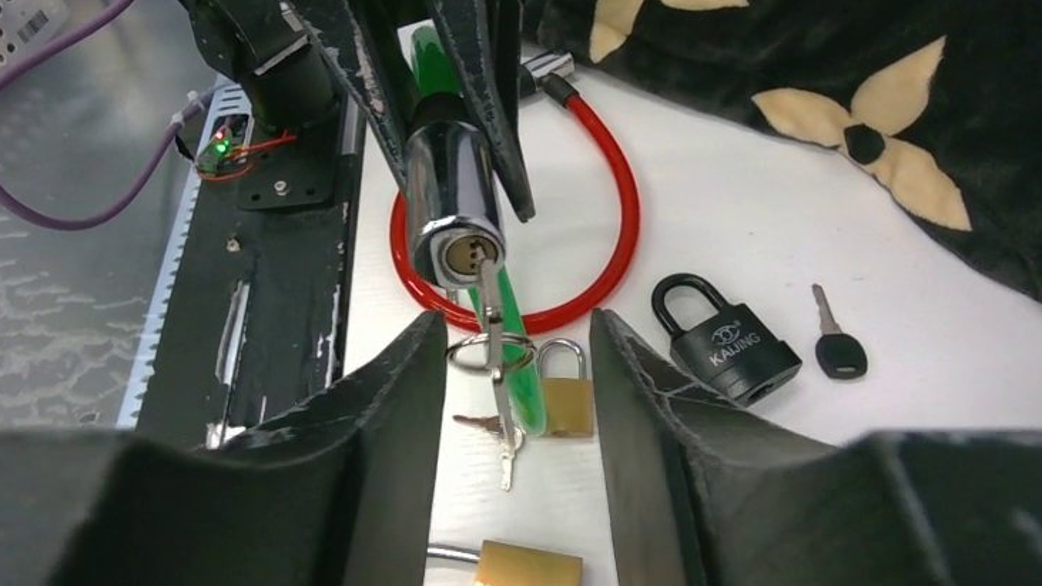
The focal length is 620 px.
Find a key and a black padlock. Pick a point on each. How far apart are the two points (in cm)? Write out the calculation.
Key: pixel (841, 355), depth ≈ 35.4 cm
Black padlock: pixel (736, 357), depth ≈ 33.6 cm
Difference in the image plane ≈ 6.8 cm
Depth difference = 35.4 − 33.6 = 1.8 cm
Distance = √(difference in the image plane² + depth difference²) = √(6.8² + 1.8²) = 7.0 cm
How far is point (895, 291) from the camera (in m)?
0.381
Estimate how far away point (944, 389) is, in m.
0.346
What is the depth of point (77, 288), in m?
0.417
